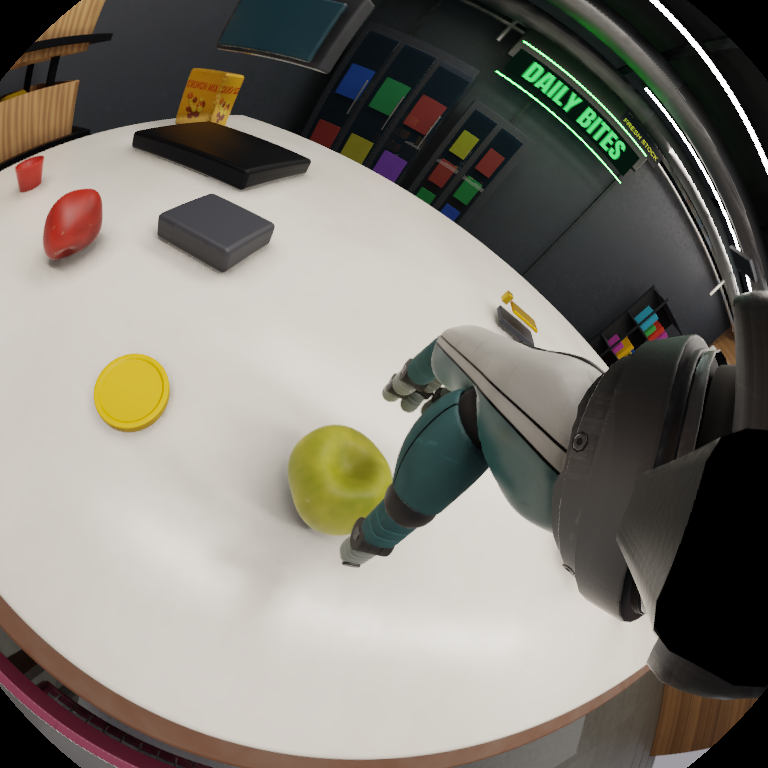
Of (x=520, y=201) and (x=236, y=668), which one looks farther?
(x=520, y=201)

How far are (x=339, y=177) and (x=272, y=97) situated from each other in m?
3.085

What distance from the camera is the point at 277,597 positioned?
0.575 ft

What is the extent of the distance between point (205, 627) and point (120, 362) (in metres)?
0.233

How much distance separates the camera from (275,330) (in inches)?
12.59

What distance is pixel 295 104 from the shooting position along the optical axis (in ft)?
8.104

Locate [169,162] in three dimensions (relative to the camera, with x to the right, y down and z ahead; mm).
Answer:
(-483, -498, 402)

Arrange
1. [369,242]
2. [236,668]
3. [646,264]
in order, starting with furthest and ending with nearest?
[646,264] → [369,242] → [236,668]

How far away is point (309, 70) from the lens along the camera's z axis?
2041mm

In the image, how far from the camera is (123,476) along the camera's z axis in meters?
0.159

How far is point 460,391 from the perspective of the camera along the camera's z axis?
95 mm

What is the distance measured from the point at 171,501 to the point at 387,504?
18.3cm

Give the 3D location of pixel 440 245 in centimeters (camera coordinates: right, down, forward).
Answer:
(16.9, -41.4, 80.5)

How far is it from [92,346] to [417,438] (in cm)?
31.4

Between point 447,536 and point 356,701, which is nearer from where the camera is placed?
point 356,701

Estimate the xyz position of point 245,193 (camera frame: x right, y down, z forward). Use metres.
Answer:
(-0.277, -0.381, 0.459)

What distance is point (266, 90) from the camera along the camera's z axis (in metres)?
1.853

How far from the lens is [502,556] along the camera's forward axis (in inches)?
11.86

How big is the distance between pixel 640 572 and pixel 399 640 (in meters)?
0.281

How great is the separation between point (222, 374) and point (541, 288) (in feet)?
16.012

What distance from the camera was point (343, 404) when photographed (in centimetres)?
31.3

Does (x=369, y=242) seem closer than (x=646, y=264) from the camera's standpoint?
Yes

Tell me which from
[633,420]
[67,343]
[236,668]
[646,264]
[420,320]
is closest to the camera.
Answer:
[633,420]
